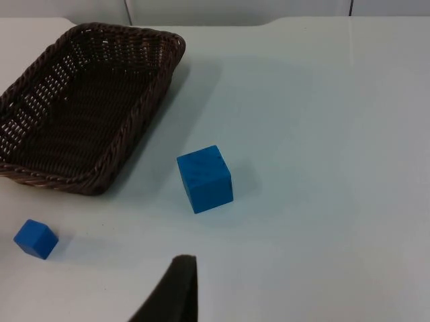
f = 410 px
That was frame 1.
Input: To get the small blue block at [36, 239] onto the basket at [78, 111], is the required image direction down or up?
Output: Up.
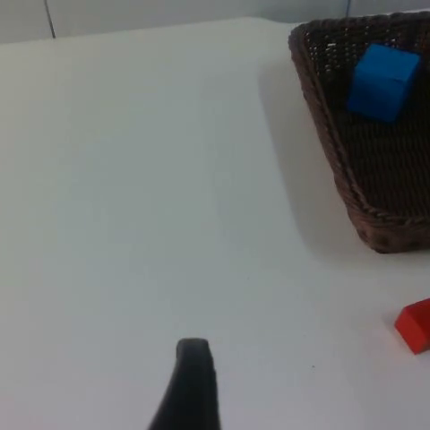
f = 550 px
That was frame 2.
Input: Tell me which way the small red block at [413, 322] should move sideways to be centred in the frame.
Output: Left.
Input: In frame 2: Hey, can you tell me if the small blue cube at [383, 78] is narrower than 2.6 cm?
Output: No.
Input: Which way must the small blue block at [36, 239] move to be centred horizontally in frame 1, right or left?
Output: Right.
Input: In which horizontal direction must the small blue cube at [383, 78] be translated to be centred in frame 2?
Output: Left.
